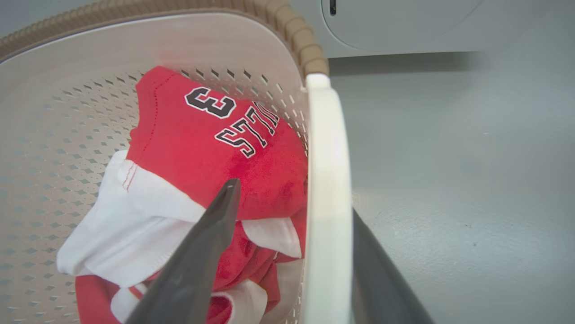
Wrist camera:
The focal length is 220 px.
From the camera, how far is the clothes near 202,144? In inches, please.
About 4.9 inches.
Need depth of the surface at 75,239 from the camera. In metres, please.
About 0.140 metres.
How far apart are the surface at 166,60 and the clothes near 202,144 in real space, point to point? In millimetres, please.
About 74 millimetres.
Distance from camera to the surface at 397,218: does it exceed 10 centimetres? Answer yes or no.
Yes.
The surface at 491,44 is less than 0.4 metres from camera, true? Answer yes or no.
Yes.
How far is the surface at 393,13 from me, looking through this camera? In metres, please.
About 0.161 metres.
